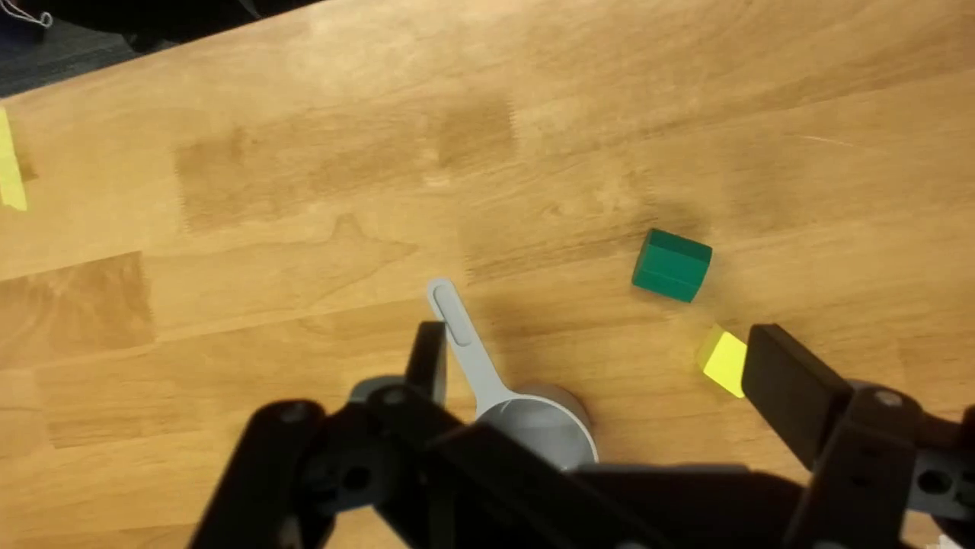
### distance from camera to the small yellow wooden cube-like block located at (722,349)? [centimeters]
about 33 cm

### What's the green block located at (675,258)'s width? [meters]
about 0.04 m

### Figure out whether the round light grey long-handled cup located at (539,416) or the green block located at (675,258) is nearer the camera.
the green block

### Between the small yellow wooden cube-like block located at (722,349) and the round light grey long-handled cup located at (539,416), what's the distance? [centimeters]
about 13 cm

